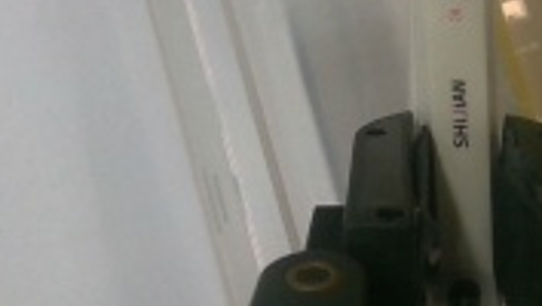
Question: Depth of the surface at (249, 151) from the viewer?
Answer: 0.096 m

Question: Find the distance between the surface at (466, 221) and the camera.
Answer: 0.089 m

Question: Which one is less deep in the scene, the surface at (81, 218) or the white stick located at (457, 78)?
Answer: The white stick located at (457, 78)

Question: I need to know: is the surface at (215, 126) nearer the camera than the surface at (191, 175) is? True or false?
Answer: True

